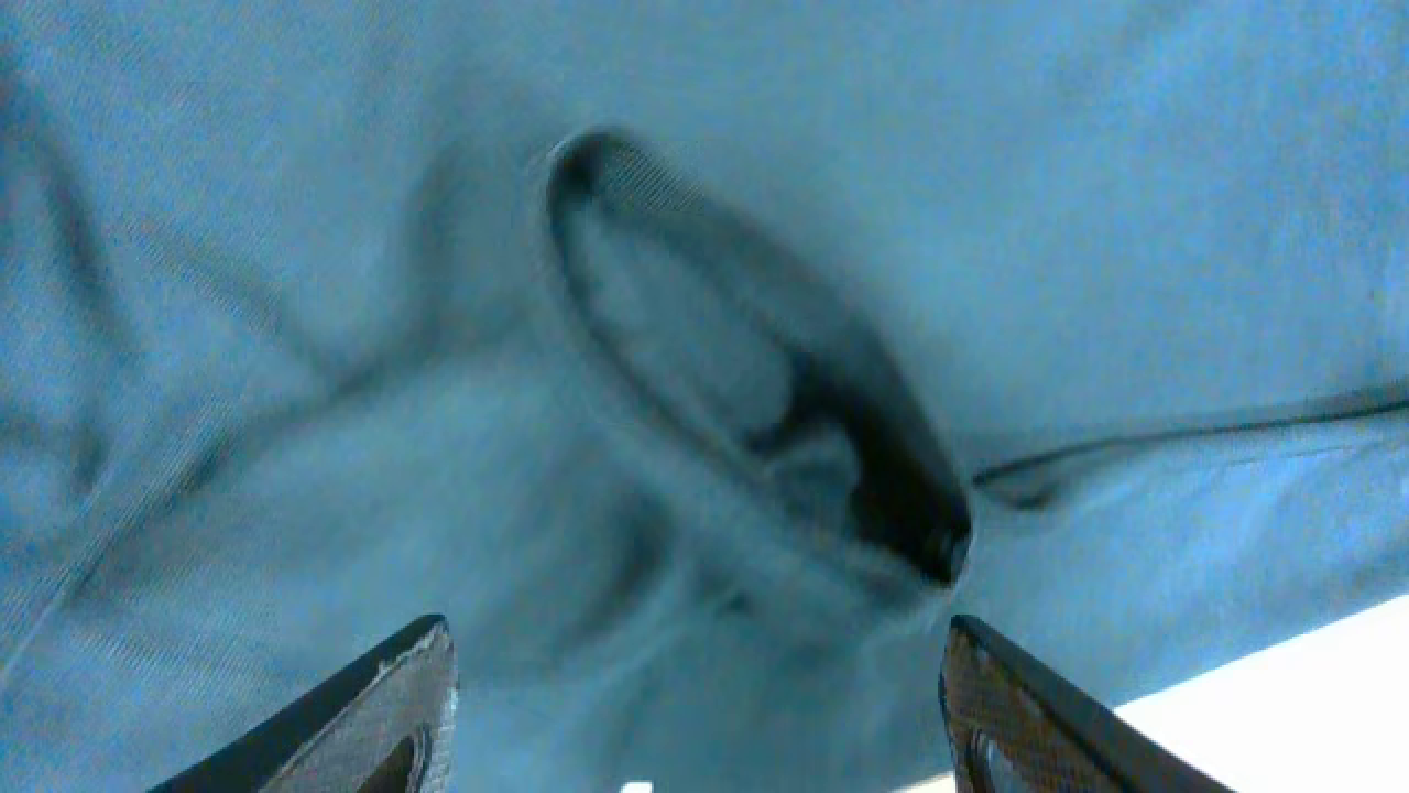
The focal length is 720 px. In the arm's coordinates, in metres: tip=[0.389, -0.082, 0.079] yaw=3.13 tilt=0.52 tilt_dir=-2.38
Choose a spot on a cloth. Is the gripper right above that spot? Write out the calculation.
Cloth: pixel (1084, 186)
Going straight down, the gripper lands at: (563, 496)
Offset right in the image ≈ 0.175 m
Offset up in the image ≈ 0.092 m
Image right, in the arm's axes = (cos(yaw), sin(yaw)) = (cos(3.13), sin(3.13)) = (-1.000, 0.012)
Image up, in the arm's axes = (-sin(yaw), cos(yaw)) = (-0.012, -1.000)
Move = offset right × image right + offset up × image up = 0.175 × (-1.000, 0.012) + 0.092 × (-0.012, -1.000) = (-0.176, -0.090) m
Target = tip + move = (0.389, -0.082) + (-0.176, -0.090) = (0.213, -0.172) m
Length of the move = √((-0.176)² + (-0.090)²) = 0.198 m
Lined up (within 0.02 m)? 0.198 ≥ 0.02, so no
